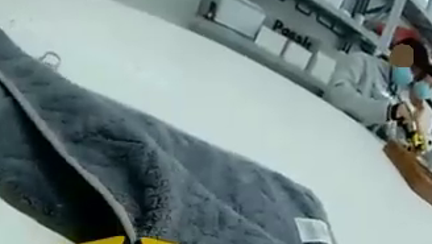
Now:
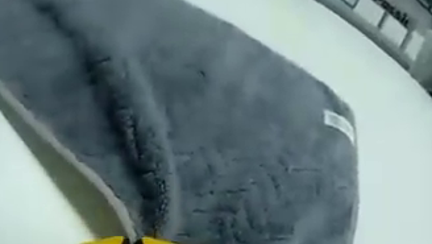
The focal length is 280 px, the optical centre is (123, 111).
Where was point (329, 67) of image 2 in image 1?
[274, 147]
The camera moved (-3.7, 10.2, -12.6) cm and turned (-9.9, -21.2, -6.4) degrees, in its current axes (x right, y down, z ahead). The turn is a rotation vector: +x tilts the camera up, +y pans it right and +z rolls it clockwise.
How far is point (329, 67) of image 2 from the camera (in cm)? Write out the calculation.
Same point in image 1: (274, 147)
Lens distortion: too large to triangulate
Depth by eye ≈ 37.8 cm
